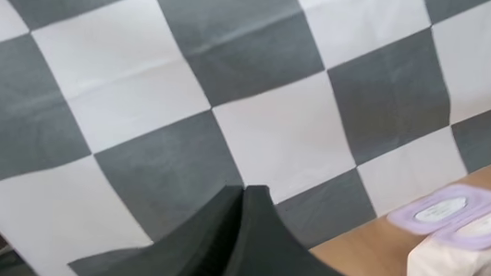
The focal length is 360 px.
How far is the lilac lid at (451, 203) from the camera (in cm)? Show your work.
True size ≈ 9.7 cm
Edges: (401, 227), (483, 189)
Size in pixels = √((483 - 401)² + (227 - 189)²) = 90 px
Distance = focal length · true size / size in pixels = 360 · 9.7 / 90 = 38.8 cm
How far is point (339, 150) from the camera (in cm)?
51.4
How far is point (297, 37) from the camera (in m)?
0.449
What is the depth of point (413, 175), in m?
0.538
